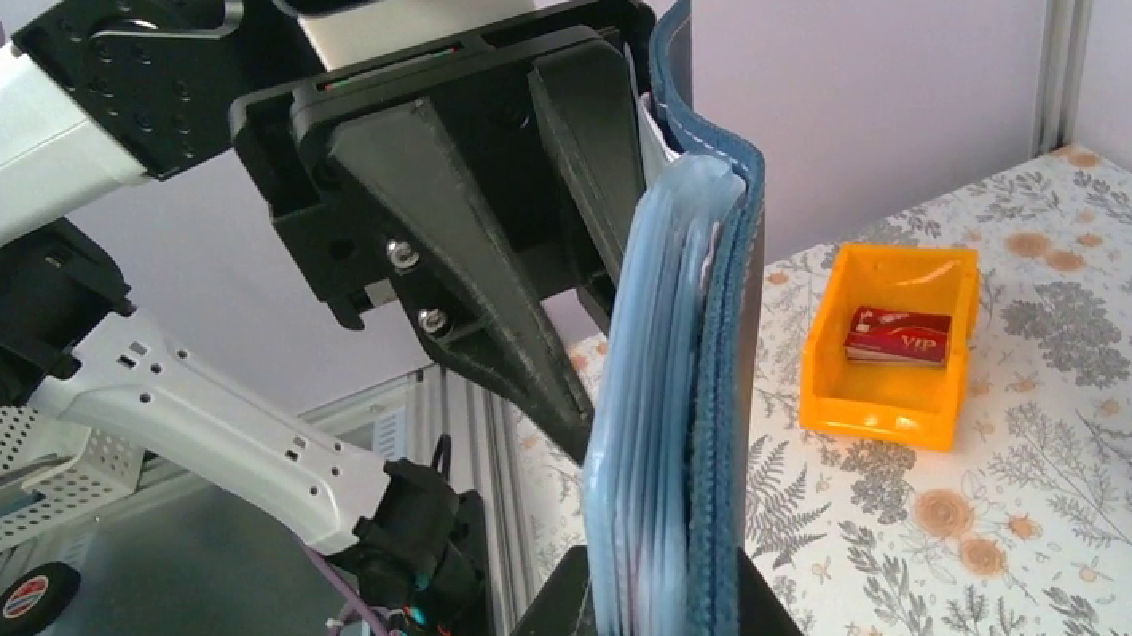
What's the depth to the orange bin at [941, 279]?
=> 61.6 cm, roughly.
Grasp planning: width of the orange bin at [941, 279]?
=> Best guess: 12.2 cm.
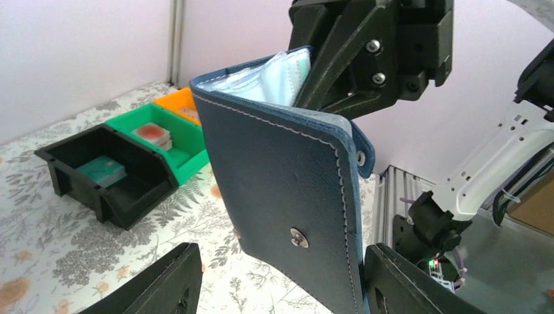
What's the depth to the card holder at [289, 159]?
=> 9.1 cm, roughly.
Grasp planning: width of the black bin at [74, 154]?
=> Best guess: 13.0 cm.
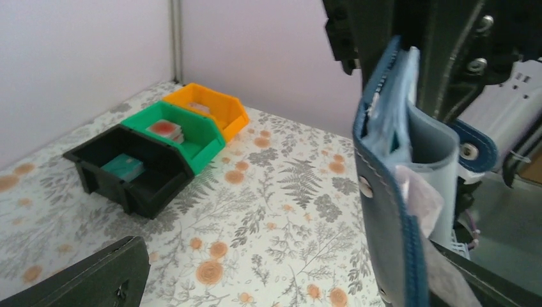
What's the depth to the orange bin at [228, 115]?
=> 72.7 cm, roughly.
